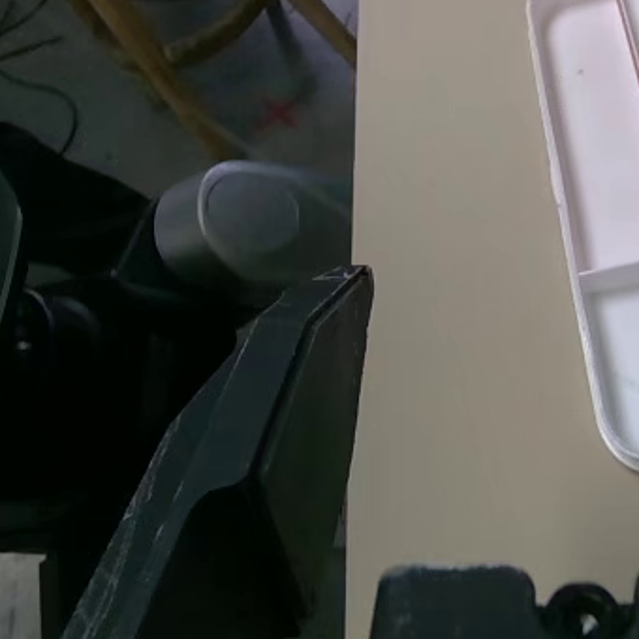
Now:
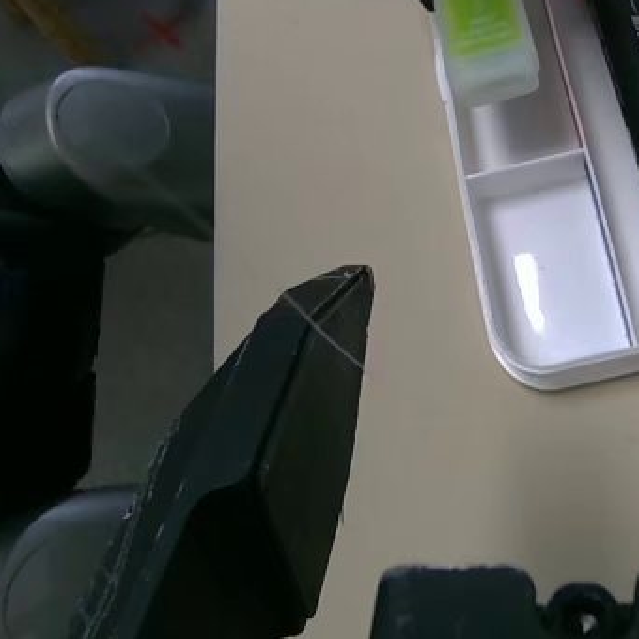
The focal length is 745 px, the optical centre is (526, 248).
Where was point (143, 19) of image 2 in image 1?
[264, 103]
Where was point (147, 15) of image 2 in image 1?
[268, 100]
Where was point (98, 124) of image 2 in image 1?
[239, 212]
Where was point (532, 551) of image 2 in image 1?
hidden
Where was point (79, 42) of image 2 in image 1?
[209, 125]
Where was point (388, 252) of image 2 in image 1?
[506, 341]
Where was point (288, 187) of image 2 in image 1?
[417, 279]
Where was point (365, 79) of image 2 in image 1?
[486, 183]
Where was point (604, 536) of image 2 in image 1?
out of view
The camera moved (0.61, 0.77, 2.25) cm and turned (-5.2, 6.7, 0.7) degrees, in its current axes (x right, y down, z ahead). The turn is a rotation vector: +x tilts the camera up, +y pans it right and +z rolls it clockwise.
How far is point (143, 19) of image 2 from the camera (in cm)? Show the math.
Match in image 1: (264, 103)
Lens distortion: small
Corrected for the turn = (264, 103) rotated by (5.2, -6.7, -0.7) degrees = (152, 26)
Parallax in x = 152 - 143 = 9 px, too small to triangulate
Depth by eye ~ 124.6 cm
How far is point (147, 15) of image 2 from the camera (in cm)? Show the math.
Match in image 1: (268, 100)
Lens distortion: small
Corrected for the turn = (268, 100) rotated by (5.2, -6.7, -0.7) degrees = (156, 23)
Parallax in x = 156 - 147 = 9 px, too small to triangulate
Depth by eye ~ 124.9 cm
